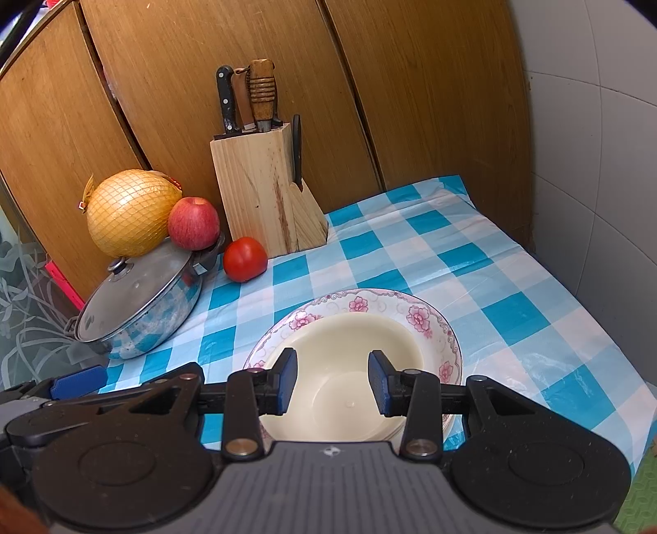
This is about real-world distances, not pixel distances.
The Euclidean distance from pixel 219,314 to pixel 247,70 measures 36.4 cm.
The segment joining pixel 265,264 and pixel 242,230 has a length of 6.8 cm.
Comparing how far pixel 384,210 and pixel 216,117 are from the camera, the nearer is pixel 216,117.
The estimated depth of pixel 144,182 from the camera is 37.7 cm.
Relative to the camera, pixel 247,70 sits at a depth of 35.5 cm.
